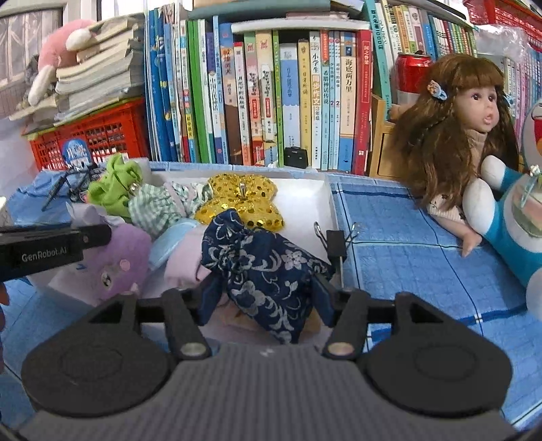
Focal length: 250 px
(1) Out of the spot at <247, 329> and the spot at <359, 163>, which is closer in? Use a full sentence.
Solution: In the comparison between the spot at <247, 329> and the spot at <359, 163>, the closer to the camera is the spot at <247, 329>.
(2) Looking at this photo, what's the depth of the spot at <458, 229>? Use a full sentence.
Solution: In this image, the depth of the spot at <458, 229> is roughly 9.3 inches.
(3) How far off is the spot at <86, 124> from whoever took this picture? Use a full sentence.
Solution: Seen from the camera, the spot at <86, 124> lies at a depth of 13.8 inches.
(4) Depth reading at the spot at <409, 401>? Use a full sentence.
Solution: In this image, the depth of the spot at <409, 401> is roughly 1.3 inches.
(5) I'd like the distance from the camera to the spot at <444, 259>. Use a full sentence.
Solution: The camera sees the spot at <444, 259> at a depth of 8.4 inches.
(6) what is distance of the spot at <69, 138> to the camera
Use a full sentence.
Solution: By my estimate, the spot at <69, 138> is 14.7 inches from the camera.
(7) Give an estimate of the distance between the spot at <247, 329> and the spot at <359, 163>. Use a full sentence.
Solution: The estimated distance from the spot at <359, 163> to the spot at <247, 329> is 12.1 inches.
